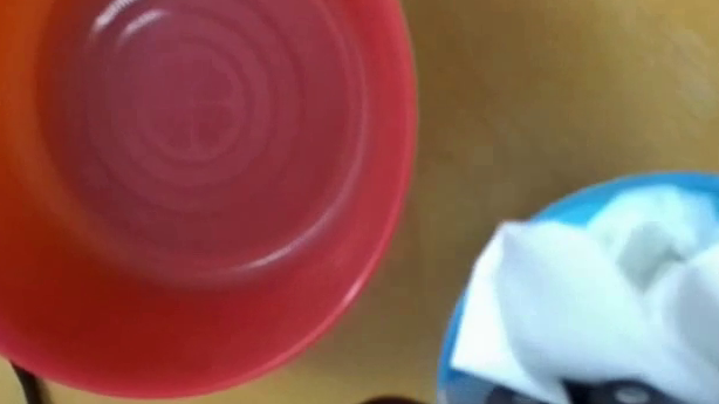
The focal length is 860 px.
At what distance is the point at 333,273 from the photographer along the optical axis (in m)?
0.190

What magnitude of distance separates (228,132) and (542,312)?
10.6cm

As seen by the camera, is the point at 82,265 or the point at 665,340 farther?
the point at 82,265

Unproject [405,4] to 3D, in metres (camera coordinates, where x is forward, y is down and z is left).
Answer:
(0.215, -0.048, -0.011)

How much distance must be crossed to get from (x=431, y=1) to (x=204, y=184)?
0.072 metres

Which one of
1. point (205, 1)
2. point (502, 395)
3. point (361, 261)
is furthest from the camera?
point (205, 1)

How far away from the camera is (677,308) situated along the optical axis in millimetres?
136

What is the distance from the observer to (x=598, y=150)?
21.5 centimetres

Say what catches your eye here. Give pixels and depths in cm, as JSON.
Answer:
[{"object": "red bowl", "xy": [128, 139], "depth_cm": 22.0}]

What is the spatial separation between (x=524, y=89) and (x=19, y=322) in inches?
5.15

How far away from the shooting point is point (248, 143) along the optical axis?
8.52 inches

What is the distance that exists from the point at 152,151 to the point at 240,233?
0.099ft

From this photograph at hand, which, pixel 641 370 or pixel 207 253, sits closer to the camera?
pixel 641 370

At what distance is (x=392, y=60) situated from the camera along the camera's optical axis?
0.555ft

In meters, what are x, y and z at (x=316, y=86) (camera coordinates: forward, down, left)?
(0.212, -0.028, 0.010)

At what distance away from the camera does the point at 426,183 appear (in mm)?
222

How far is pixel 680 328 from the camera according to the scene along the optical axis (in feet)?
0.445

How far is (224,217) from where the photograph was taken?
0.220m
